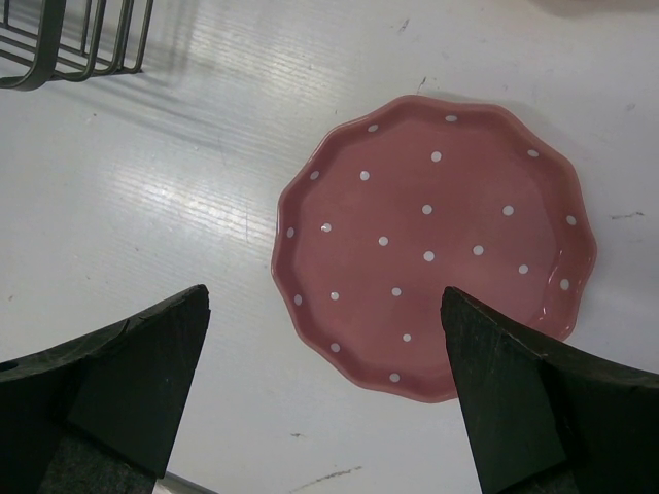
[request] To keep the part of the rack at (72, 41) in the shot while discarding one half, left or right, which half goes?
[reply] Right.
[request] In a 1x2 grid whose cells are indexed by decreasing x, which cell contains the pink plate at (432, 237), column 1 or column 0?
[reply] Column 0.
